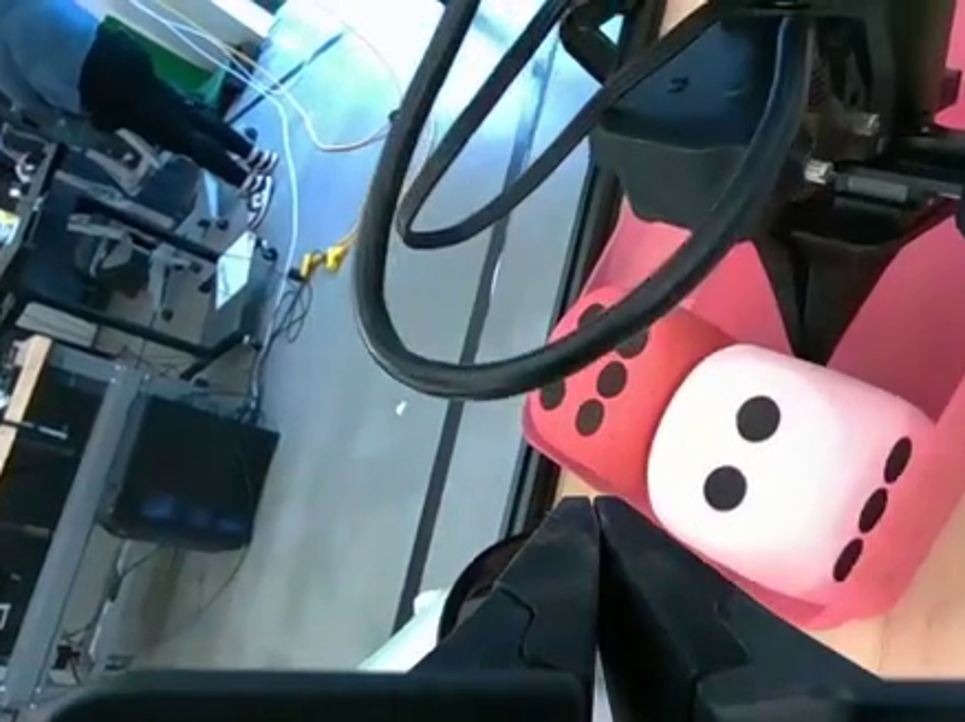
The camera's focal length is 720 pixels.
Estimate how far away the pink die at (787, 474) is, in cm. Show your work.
Real size ≈ 8.9 cm
Edge pixels: (660, 427), (887, 512)
Size in the image = √((887 − 660)² + (512 − 427)²) = 242 px
Distance from the camera = focal length × real size / size in the image = 720 × 8.9 / 242 = 26.5 cm
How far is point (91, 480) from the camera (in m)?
2.475
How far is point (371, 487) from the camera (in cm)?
219.7
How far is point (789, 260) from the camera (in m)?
0.241
